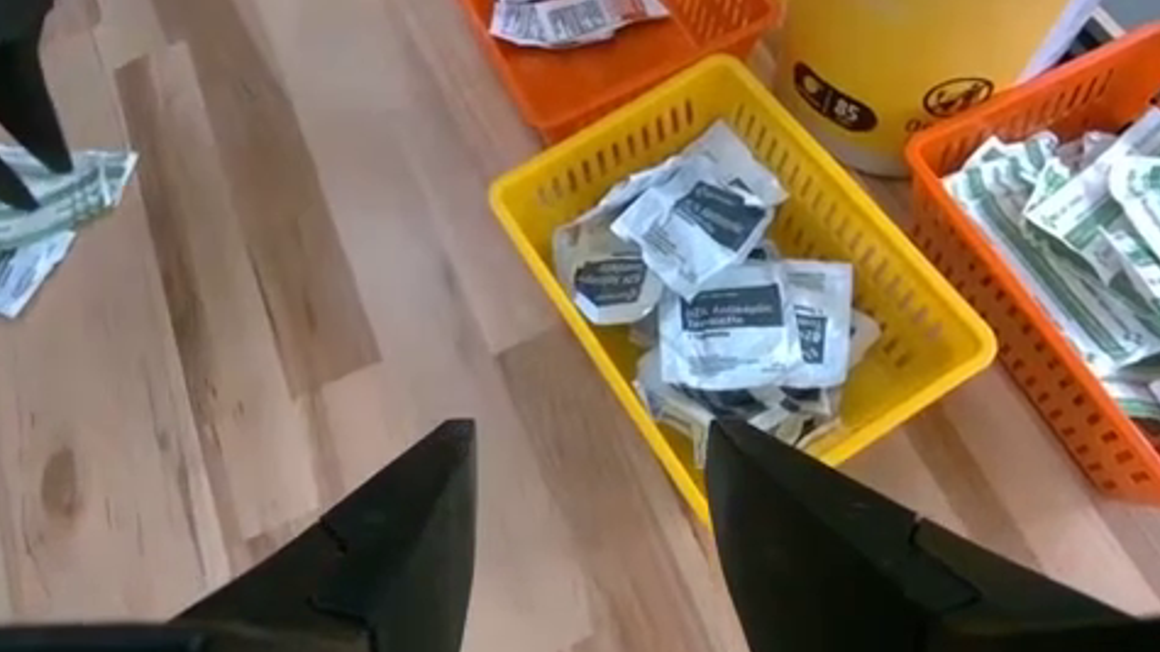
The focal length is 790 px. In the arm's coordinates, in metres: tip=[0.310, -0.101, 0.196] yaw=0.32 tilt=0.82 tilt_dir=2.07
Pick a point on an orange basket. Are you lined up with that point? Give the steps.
Orange basket: at (1156, 69)
Spot straight below the gripper: (655, 594)
Gap right in the image ≈ 0.198 m
Gap up in the image ≈ 0.177 m
Image right, in the arm's axes = (cos(yaw), sin(yaw)) = (cos(0.32), sin(0.32)) = (0.949, 0.315)
Image up, in the arm's axes = (-sin(yaw), cos(yaw)) = (-0.315, 0.949)
Move = gap right × image right + gap up × image up = 0.198 × (0.949, 0.315) + 0.177 × (-0.315, 0.949) = (0.132, 0.230) m
New position = tip + move = (0.310, -0.101) + (0.132, 0.230) = (0.442, 0.129) m
Length of the move = √(0.132² + 0.230²) = 0.265 m
Lined up (within 0.02 m)? 0.265 ≥ 0.02, so no
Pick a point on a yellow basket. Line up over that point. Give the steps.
Yellow basket: at (934, 350)
Spot straight below the gripper: (655, 594)
Gap right in the image ≈ 0.103 m
Gap up in the image ≈ 0.076 m
Image right, in the arm's axes = (cos(yaw), sin(yaw)) = (cos(0.32), sin(0.32)) = (0.949, 0.315)
Image up, in the arm's axes = (-sin(yaw), cos(yaw)) = (-0.315, 0.949)
Move = gap right × image right + gap up × image up = 0.103 × (0.949, 0.315) + 0.076 × (-0.315, 0.949) = (0.074, 0.105) m
New position = tip + move = (0.310, -0.101) + (0.074, 0.105) = (0.384, 0.004) m
Length of the move = √(0.074² + 0.105²) = 0.128 m
Lined up before the move (within 0.02 m)? 0.128 ≥ 0.02, so no
